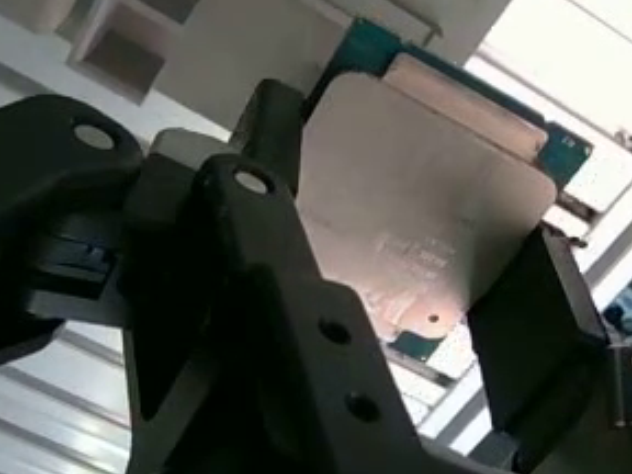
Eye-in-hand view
Find the depth of the spot at (527, 442). Give it in mm. Roughly is fine.
123 millimetres.

Say which is more distant from the camera: the spot at (479, 330) or the spot at (119, 106).
That's the spot at (119, 106).

Give me the range from the camera to the spot at (341, 84). Give it in mm. Roughly is fine.
That's 131 millimetres.

depth from camera for the spot at (218, 277)
Give it in mm. Roughly is fine.
The spot at (218, 277) sits about 95 millimetres away.

Can you tell how far the spot at (628, 275) is from the camera (mm)? Roughly is fine.
Around 417 millimetres.

